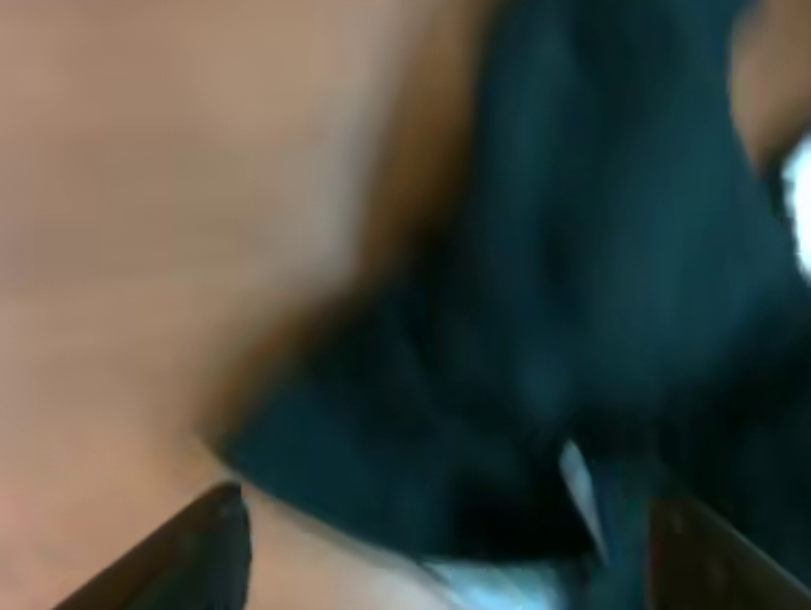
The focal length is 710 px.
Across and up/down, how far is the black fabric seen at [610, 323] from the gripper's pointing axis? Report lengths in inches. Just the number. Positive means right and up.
(3, -4)

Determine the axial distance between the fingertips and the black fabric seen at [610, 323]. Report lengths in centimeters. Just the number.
23

